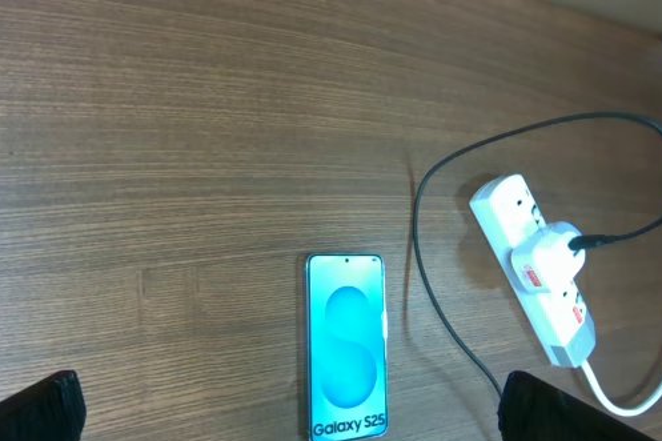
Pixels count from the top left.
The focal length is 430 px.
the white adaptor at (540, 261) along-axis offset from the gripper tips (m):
0.261
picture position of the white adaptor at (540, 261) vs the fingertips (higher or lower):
higher
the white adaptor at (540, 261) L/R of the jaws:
right
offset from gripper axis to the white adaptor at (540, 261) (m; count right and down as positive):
[0.214, 0.110]
